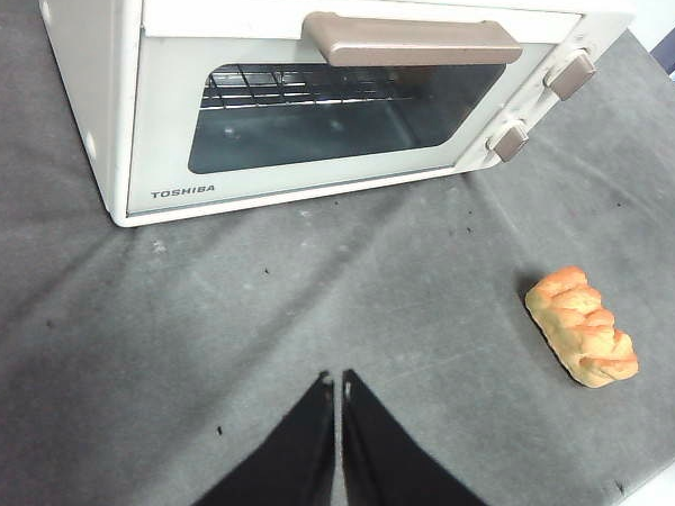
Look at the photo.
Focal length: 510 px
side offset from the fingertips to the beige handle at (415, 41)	Right by 3.9 cm.
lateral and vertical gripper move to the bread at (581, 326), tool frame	Right by 20.1 cm, then down by 12.7 cm.
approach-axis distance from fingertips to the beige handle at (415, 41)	16.9 cm.
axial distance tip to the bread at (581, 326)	26.7 cm.
